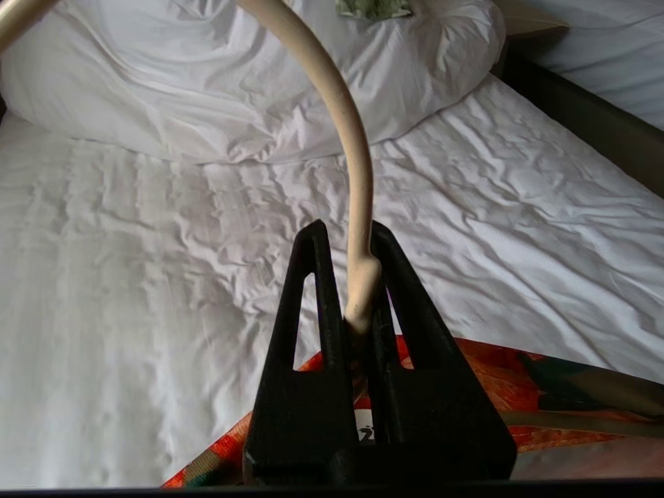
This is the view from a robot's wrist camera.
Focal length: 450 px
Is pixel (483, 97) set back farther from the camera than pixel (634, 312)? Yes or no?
yes
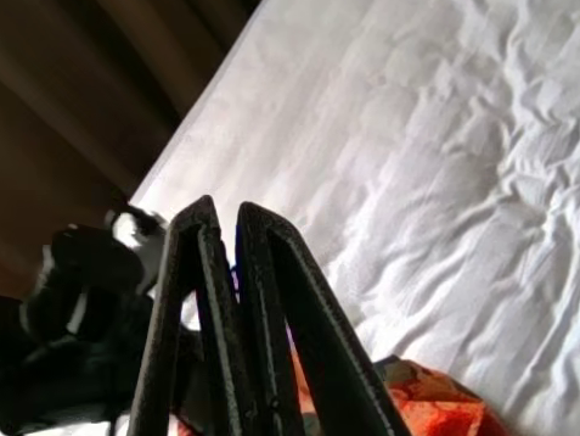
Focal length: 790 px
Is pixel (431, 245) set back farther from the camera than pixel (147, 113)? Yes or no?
no
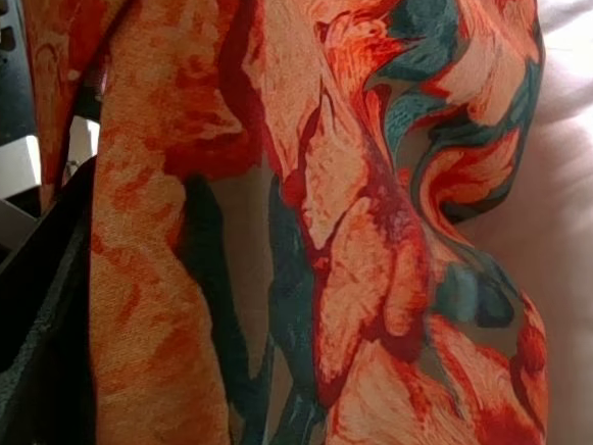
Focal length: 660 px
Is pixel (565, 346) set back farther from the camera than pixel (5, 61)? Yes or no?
no
